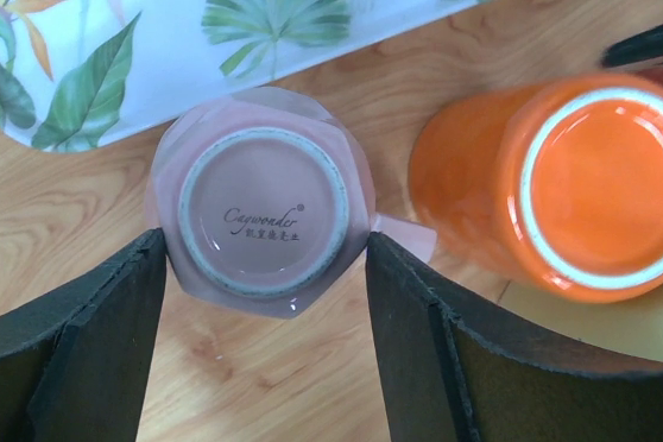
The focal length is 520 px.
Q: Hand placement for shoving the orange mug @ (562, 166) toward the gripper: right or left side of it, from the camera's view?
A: right
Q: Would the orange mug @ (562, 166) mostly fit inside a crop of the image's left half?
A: no
